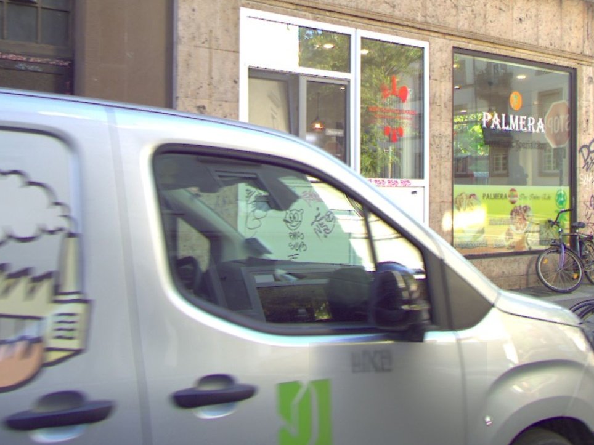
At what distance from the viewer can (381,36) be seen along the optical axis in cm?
752

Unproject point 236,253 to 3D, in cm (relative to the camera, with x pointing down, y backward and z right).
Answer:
(16, -340, -34)

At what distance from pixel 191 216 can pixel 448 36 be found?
615cm

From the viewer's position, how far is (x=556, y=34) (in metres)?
9.63

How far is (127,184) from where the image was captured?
1383 millimetres

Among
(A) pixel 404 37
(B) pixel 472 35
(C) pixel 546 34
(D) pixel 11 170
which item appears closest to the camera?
(D) pixel 11 170

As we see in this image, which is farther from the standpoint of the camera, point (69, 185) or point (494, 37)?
point (494, 37)

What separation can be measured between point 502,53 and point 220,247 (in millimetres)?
6968

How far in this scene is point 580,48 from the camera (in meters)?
9.94

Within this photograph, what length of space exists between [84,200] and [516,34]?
8781 mm

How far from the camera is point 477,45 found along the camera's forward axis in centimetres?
856

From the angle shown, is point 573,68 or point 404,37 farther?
point 573,68

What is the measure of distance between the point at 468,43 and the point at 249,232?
6.18 meters

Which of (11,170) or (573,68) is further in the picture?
(573,68)

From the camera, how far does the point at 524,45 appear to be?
30.1 ft

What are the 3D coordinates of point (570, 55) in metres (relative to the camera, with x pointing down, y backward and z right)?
(-2.54, -9.80, 4.26)

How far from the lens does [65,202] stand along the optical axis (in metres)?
1.45

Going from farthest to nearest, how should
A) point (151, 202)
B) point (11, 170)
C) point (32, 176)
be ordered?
point (151, 202), point (32, 176), point (11, 170)

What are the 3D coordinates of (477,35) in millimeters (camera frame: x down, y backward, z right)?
(-2496, -8512, 2481)

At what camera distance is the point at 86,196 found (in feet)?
4.81

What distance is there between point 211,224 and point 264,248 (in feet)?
1.21

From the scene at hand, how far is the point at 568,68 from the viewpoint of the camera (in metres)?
9.86

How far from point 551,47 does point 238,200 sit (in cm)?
919
